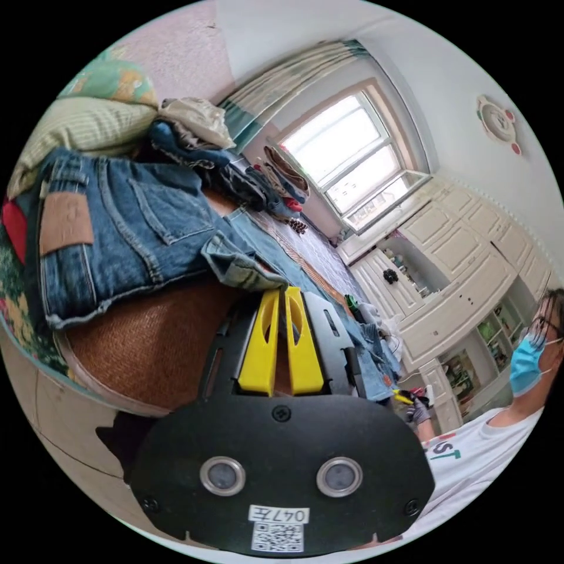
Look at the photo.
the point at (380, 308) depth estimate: 212.6 cm
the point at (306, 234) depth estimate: 202.0 cm
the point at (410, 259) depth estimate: 245.4 cm
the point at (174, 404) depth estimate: 14.9 cm
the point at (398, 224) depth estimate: 235.7 cm
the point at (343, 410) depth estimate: 4.6 cm
